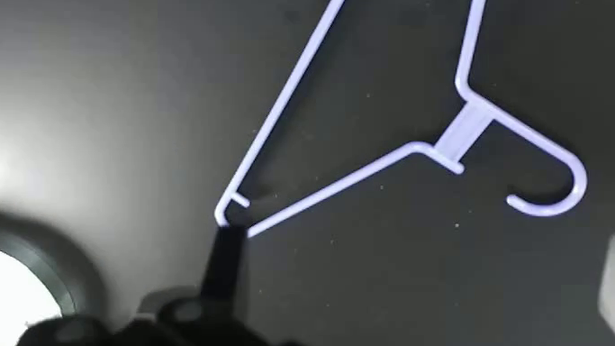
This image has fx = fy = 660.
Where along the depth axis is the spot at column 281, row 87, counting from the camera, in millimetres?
461
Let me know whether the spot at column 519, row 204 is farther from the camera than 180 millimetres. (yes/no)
Yes
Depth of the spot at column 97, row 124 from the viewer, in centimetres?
53.8
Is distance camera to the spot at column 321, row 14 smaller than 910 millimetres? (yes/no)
Yes
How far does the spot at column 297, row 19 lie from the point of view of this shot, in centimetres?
43.0
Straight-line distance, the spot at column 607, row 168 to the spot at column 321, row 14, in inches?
8.0
